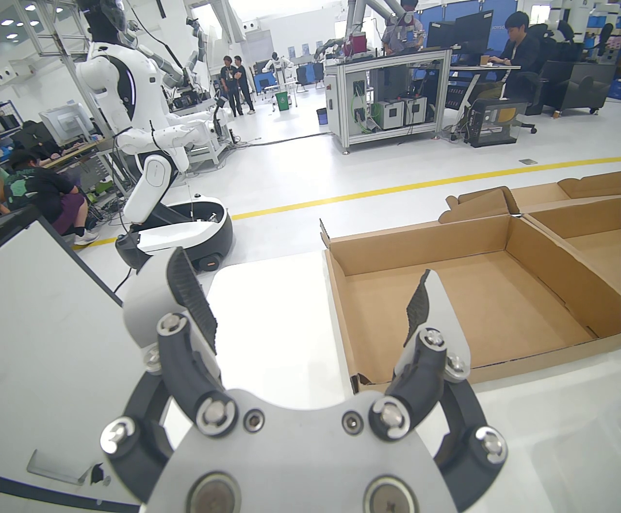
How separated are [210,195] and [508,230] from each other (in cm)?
278.0

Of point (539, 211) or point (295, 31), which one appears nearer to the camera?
point (539, 211)

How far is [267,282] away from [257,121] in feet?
18.47

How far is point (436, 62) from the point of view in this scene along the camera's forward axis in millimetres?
2492

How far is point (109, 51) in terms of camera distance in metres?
0.93

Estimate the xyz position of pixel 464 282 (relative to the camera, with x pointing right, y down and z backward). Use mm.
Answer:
(254, 36, -357)

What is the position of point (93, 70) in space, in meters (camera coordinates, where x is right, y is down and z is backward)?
(-0.850, -0.769, -0.847)

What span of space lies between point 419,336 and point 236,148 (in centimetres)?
448.0

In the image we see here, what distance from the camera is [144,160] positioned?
1.28 m

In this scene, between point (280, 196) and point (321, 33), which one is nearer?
point (280, 196)

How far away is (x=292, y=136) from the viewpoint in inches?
154.67

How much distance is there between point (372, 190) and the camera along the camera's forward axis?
6.904 ft

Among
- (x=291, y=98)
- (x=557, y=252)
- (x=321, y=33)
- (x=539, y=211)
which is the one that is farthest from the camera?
(x=291, y=98)

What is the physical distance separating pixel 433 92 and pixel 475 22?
0.79m

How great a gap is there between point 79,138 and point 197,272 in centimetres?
329.8

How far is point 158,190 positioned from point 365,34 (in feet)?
9.39

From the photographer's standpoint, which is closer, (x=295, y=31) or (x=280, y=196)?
(x=280, y=196)

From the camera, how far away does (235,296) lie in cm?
43.1

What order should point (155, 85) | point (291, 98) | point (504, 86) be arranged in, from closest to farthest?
1. point (155, 85)
2. point (504, 86)
3. point (291, 98)

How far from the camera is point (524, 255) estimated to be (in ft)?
1.17

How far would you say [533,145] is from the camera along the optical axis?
2.27 metres

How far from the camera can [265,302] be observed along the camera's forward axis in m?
0.41

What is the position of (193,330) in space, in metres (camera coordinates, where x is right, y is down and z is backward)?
(-0.040, 0.026, -0.083)
